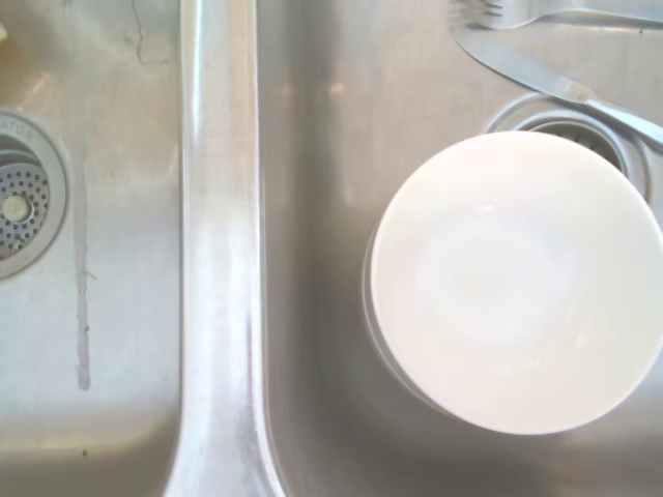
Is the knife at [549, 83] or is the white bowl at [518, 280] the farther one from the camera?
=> the knife
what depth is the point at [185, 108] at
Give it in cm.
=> 23 centimetres
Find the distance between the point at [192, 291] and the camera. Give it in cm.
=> 22 centimetres
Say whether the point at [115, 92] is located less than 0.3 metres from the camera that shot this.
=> no
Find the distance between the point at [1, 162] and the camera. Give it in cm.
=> 43 centimetres
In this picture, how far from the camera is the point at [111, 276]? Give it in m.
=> 0.41 metres
